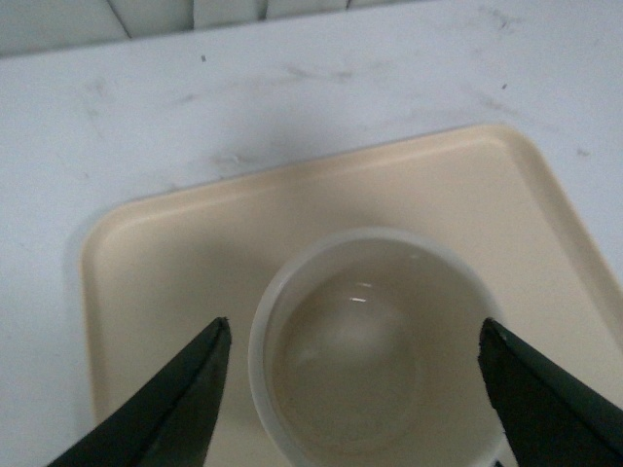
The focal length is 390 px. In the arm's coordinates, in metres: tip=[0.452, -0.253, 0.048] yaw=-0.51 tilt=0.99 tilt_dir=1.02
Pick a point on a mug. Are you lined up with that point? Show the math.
Mug: pixel (375, 355)
Spot straight below the gripper: (308, 377)
Offset right in the picture ~ 0.036 m
Offset up in the picture ~ 0.012 m
Picture right, in the arm's axes = (cos(yaw), sin(yaw)) = (cos(-0.51), sin(-0.51)) = (0.873, -0.488)
Picture up, in the arm's axes = (-sin(yaw), cos(yaw)) = (0.488, 0.873)
Move = offset right * picture right + offset up * picture up = 0.036 * (0.873, -0.488) + 0.012 * (0.488, 0.873) = (0.037, -0.007) m
Goal = tip + move = (0.452, -0.253) + (0.037, -0.007) = (0.489, -0.260) m
Length of the move = sqrt(0.037**2 + (-0.007)**2) = 0.038 m
Lined up (within 0.02 m)? 0.038 >= 0.02, so no
